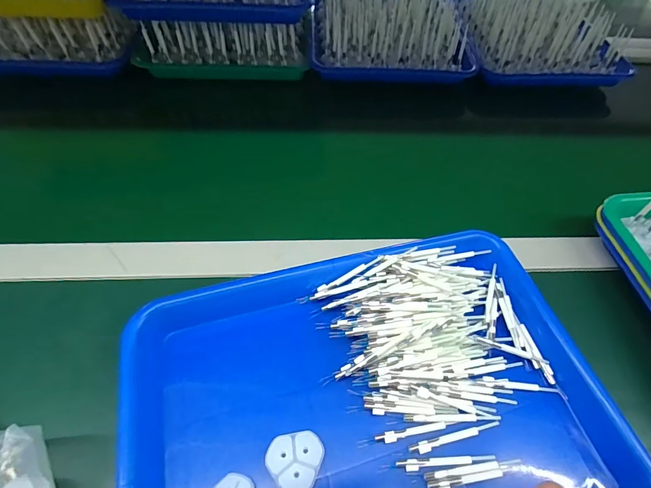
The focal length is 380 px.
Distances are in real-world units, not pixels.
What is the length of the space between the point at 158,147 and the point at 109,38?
236mm

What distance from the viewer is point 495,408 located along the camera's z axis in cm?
27.3

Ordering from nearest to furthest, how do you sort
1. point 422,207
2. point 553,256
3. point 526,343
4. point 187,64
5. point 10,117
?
point 526,343 → point 553,256 → point 187,64 → point 10,117 → point 422,207

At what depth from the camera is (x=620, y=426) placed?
0.248m

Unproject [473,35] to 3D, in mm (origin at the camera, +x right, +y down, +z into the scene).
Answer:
(237, -331, 593)

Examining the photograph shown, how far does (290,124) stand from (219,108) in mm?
136

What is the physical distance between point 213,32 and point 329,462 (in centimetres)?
53.3

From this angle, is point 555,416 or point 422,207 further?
point 422,207

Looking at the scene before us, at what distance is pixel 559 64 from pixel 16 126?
2.772 feet

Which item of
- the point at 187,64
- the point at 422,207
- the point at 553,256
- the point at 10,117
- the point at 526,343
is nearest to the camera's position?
the point at 526,343

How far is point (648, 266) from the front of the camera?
31.2cm

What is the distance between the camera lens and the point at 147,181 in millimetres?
800

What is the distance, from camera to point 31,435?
0.236 m

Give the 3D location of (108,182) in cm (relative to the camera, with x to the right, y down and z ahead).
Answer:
(-41.3, -11.8, 76.9)

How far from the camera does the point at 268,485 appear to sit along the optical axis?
9.87 inches

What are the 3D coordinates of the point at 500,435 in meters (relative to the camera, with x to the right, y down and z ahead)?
(0.127, 0.140, 0.263)

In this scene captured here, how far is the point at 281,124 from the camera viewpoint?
0.788m

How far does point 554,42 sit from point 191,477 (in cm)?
70.3

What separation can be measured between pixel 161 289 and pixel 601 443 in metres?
0.384

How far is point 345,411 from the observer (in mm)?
275

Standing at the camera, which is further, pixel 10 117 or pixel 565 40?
pixel 10 117

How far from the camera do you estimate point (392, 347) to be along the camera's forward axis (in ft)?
0.925

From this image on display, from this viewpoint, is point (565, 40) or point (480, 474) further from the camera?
point (565, 40)
